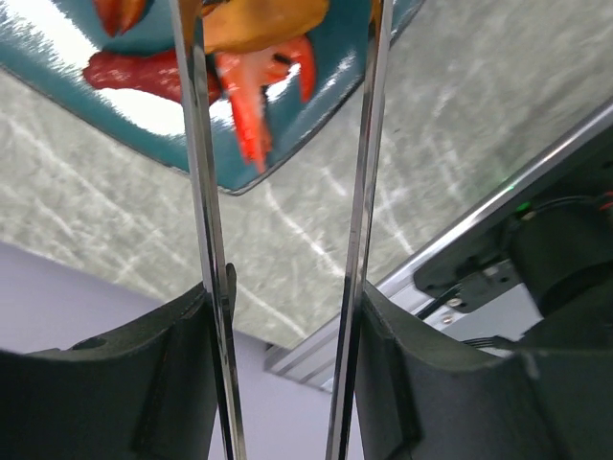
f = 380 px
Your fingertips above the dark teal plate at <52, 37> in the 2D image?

No.

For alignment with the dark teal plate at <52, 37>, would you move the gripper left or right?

From what I can see, left.

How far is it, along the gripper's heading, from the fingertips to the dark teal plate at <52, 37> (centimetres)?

Estimated 9.9 cm.

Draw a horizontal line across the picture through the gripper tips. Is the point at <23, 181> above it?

Yes.

